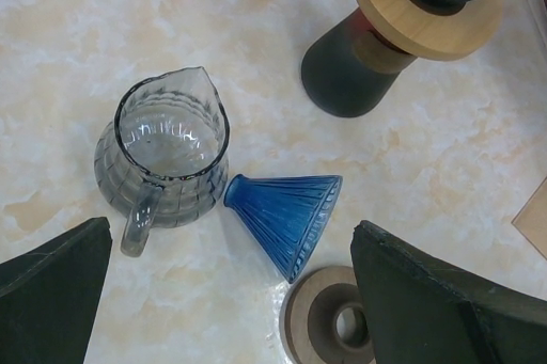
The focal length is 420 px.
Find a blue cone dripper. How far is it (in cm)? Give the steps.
Pixel: (285, 211)
Edges: (228, 188), (322, 233)
Size in pixels = sqrt((322 - 228)^2 + (233 - 188)^2) = 104 px
Real size: about 8.4 cm
Distance = focal length * real size / size in pixels = 420 * 8.4 / 104 = 33.9 cm
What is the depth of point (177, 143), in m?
0.367
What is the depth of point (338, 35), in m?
0.365
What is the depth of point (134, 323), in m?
0.324
